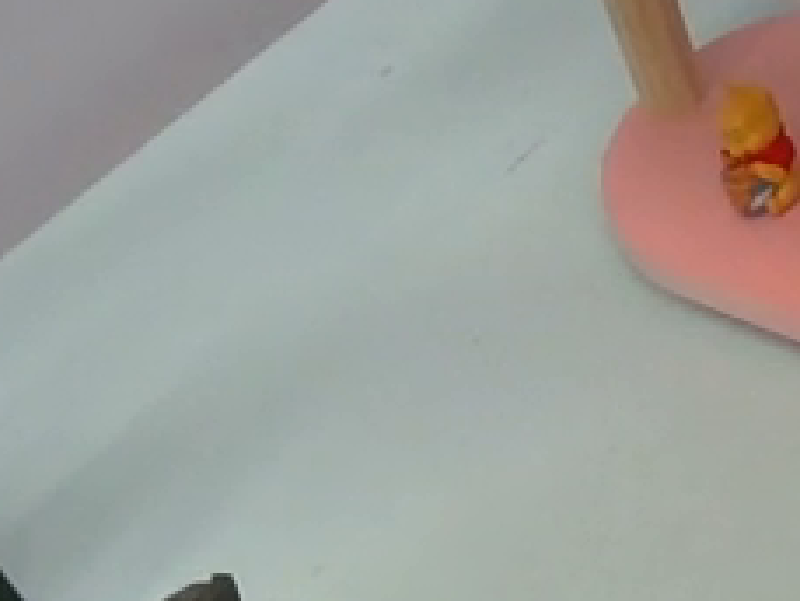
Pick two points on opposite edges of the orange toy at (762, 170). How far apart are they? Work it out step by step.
Real size ≈ 5.0 cm
Edge pixels: (755, 87), (766, 216)
Apparent size = √((766 - 755)² + (216 - 87)²) = 129 px
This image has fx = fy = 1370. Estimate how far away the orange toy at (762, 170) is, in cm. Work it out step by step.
Depth = focal length · real size / apparent size = 1370 · 5.0 / 129 = 53.1 cm
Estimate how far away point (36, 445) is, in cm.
65.5
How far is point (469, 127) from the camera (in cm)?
69.9
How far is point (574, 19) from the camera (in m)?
0.730
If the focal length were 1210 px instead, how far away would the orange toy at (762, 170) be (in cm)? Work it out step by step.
Depth = focal length · real size / apparent size = 1210 · 5.0 / 129 = 46.9 cm
